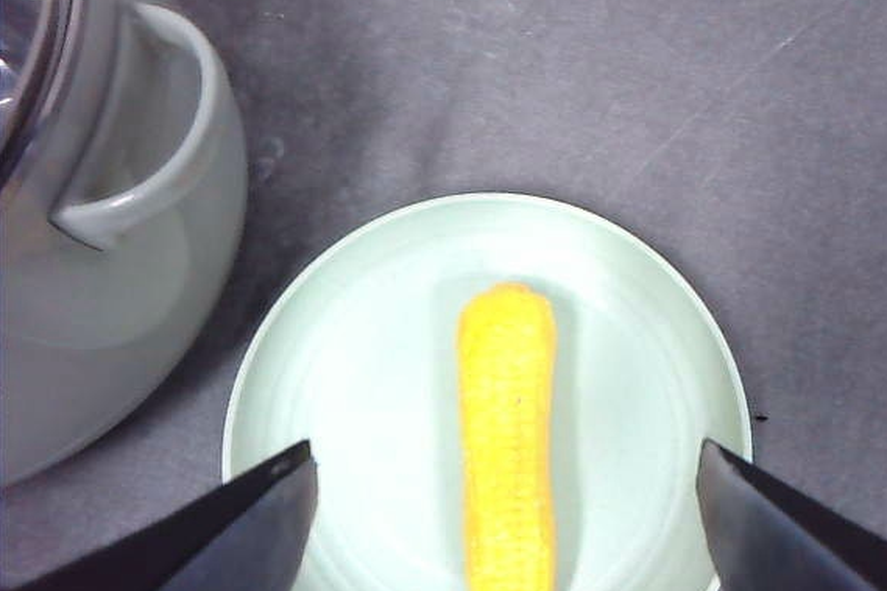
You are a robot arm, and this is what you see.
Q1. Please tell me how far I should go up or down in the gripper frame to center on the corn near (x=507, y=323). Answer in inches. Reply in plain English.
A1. It's 1.0 inches down.

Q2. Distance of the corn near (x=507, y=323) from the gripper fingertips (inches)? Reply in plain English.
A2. The corn near (x=507, y=323) is 5.4 inches away.

